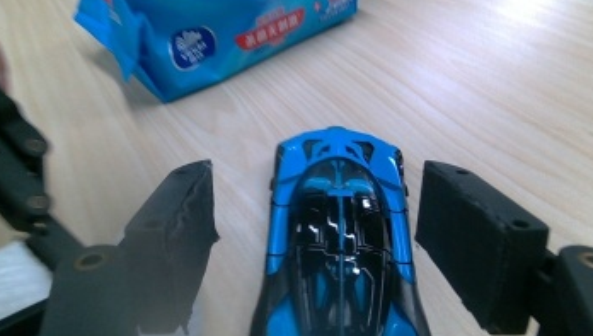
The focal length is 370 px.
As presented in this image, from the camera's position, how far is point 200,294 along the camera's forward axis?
172 mm

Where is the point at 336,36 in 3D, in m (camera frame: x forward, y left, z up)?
(0.309, -0.033, 0.110)

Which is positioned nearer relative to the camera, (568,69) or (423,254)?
(423,254)

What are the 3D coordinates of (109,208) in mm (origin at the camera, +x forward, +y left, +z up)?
(203, 105, -23)

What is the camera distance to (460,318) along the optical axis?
0.163m

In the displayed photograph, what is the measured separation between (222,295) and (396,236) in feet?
0.273

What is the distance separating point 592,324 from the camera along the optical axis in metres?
0.048

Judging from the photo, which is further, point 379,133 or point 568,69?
point 568,69

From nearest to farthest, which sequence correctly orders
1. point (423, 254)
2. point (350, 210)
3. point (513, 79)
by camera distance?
1. point (350, 210)
2. point (423, 254)
3. point (513, 79)

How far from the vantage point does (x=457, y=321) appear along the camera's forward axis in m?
0.162

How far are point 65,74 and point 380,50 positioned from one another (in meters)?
0.253

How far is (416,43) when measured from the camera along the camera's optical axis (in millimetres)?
300

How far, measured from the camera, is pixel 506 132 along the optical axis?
23.3cm

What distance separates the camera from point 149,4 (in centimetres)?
22.6

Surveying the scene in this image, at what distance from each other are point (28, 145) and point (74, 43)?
23.5cm

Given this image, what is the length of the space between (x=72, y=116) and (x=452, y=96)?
0.265 m

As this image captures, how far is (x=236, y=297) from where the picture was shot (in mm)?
170

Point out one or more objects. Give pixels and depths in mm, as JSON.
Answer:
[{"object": "pack", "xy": [222, 17], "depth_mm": 248}]
